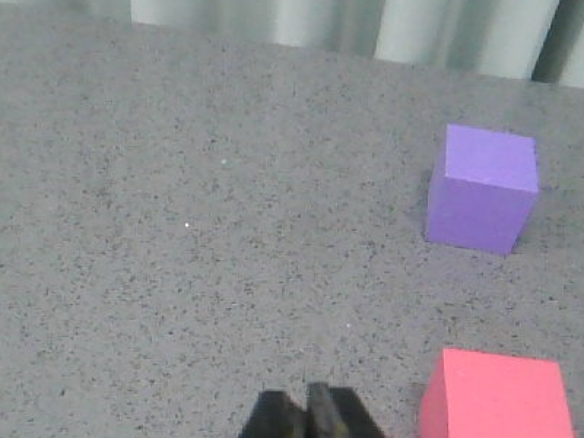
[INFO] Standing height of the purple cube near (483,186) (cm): 6
